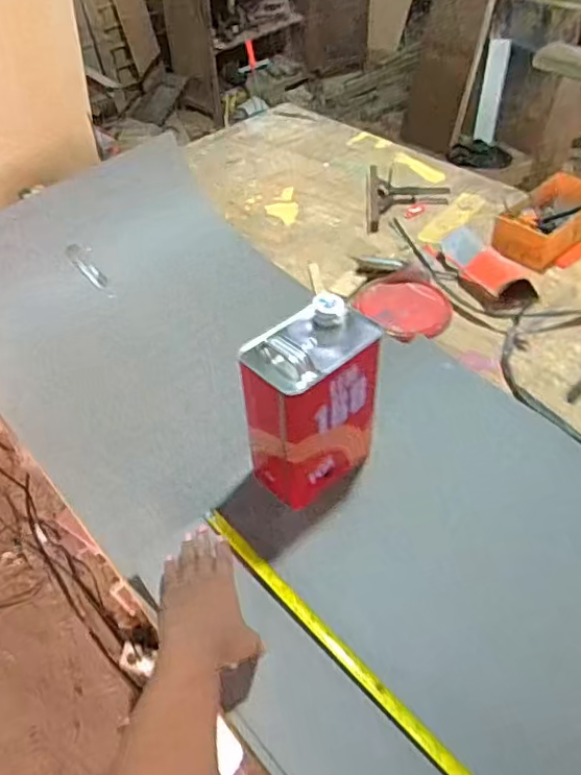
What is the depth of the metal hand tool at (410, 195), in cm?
142.2
